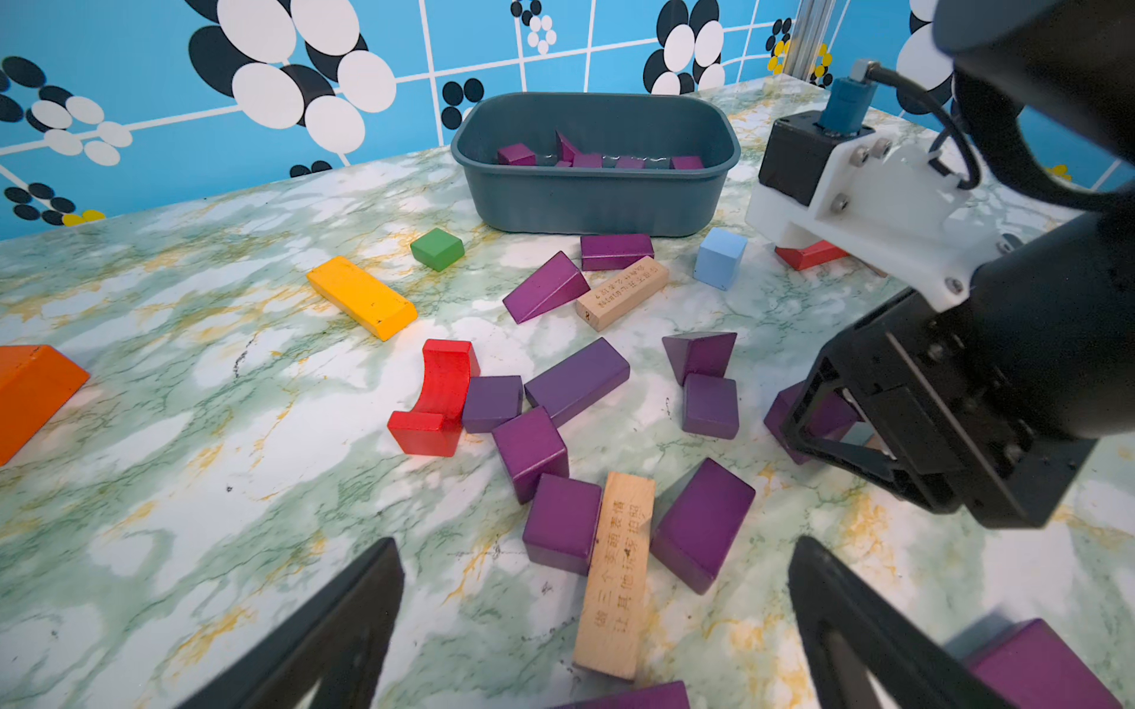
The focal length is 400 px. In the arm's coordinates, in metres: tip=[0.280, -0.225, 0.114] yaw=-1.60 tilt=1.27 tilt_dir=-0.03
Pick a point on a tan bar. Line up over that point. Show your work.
Tan bar: at (616, 571)
Spot straight below the gripper: (585, 641)
Error right in the image ≈ 0.014 m
Error up in the image ≈ 0.023 m
Image right, in the arm's axes = (cos(yaw), sin(yaw)) = (cos(-1.60), sin(-1.60)) = (-0.029, -1.000)
Image up, in the arm's axes = (-sin(yaw), cos(yaw)) = (1.000, -0.029)
Move = error right × image right + error up × image up = 0.014 × (-0.029, -1.000) + 0.023 × (1.000, -0.029) = (0.023, -0.015) m
Goal = tip + move = (0.280, -0.225) + (0.023, -0.015) = (0.303, -0.240) m
Distance to move = √(0.023² + (-0.015)²) = 0.027 m
Already lined up (within 0.02 m)? 0.027 ≥ 0.02, so no
